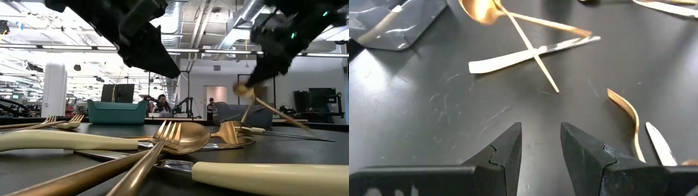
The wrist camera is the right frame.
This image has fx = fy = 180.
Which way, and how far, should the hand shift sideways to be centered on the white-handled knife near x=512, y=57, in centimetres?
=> Left 3.2 centimetres
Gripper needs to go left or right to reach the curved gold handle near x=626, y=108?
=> Right
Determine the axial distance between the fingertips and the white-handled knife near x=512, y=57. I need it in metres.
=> 0.198 metres
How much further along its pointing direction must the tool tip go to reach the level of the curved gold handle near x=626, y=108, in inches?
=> 3.9 inches
